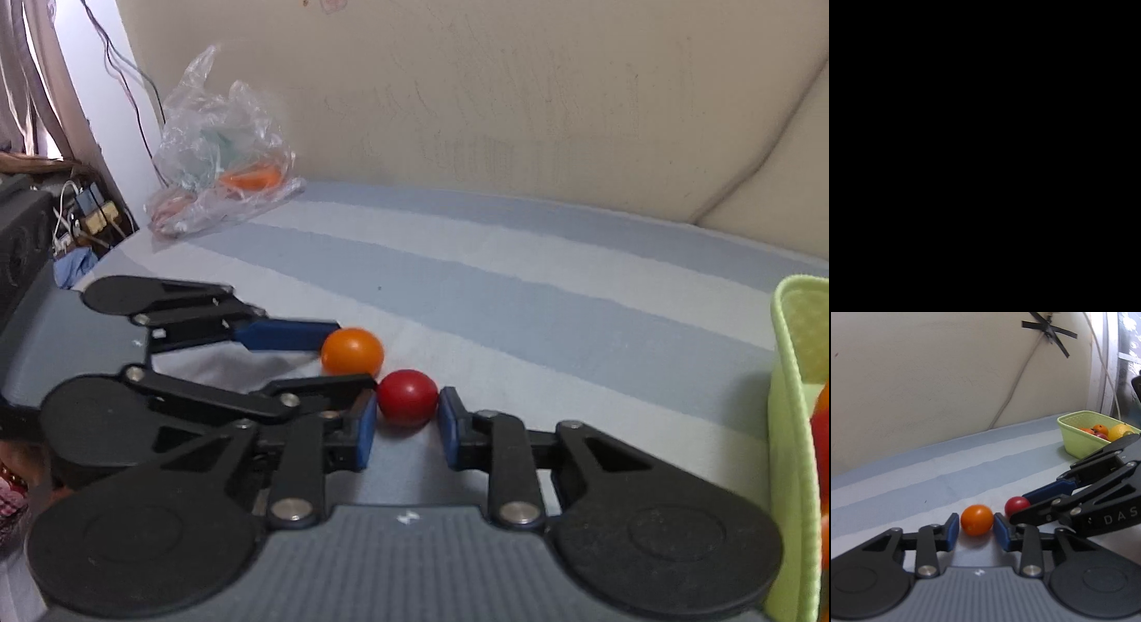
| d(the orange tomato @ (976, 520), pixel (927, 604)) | 95 mm. |
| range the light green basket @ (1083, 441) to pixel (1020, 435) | 138 mm. |
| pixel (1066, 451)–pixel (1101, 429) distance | 106 mm. |
